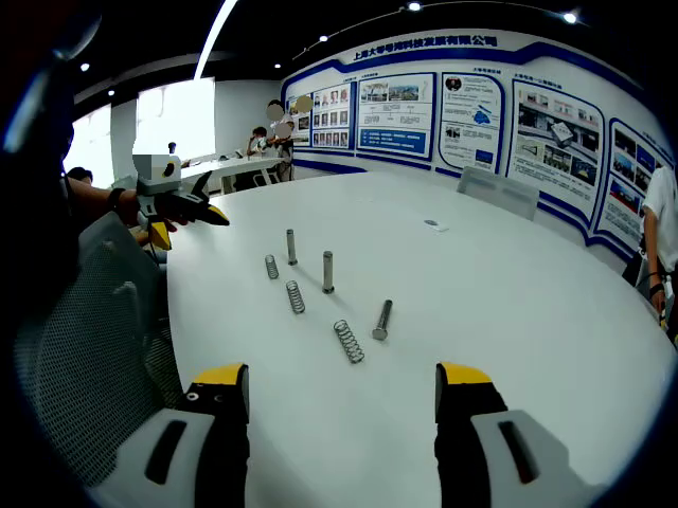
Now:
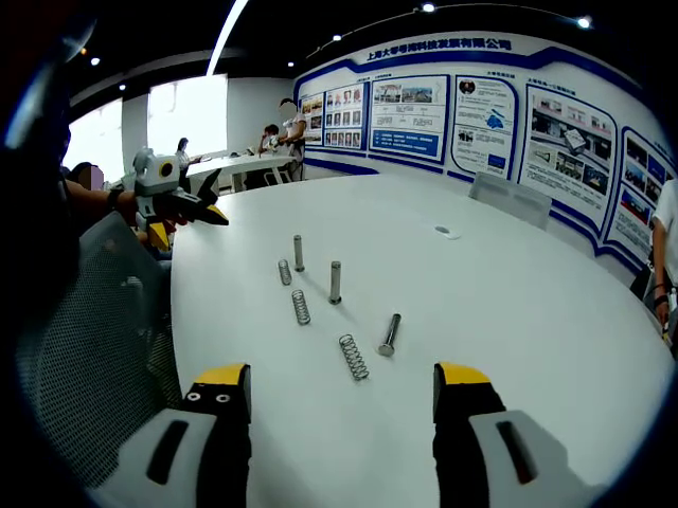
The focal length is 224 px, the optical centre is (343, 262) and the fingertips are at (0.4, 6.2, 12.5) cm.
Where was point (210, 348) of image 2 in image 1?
[208, 347]
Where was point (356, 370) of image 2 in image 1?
[351, 354]
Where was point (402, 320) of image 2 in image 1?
[394, 306]
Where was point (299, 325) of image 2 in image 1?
[294, 314]
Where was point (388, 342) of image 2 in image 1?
[381, 326]
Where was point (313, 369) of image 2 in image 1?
[309, 355]
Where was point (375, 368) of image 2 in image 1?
[370, 352]
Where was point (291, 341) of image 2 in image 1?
[287, 330]
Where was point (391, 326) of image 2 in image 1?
[383, 311]
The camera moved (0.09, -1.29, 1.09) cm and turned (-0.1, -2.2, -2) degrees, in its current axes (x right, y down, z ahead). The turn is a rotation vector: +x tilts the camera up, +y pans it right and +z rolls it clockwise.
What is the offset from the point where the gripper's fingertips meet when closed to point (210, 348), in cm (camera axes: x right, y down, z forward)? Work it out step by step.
In image 1: (208, 347)
Lens distortion: too large to triangulate
Estimated depth ≈ 20.7 cm
Right of the camera ≈ -15.0 cm
Down from the camera ≈ 9.8 cm
Offset = (right, down, depth) − fingertips = (-15.0, 9.8, 20.7) − (0.4, 6.2, 12.5) = (-15.4, 3.6, 8.2) cm
Between the fingers? no
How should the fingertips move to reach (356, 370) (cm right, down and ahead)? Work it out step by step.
In image 1: (351, 354)
Lens distortion: too large to triangulate
Estimated depth ≈ 20.3 cm
Right of the camera ≈ 1.3 cm
Down from the camera ≈ 10.8 cm
Offset = (right, down, depth) − fingertips = (1.3, 10.8, 20.3) − (0.4, 6.2, 12.5) = (0.9, 4.6, 7.8) cm
Between the fingers? no
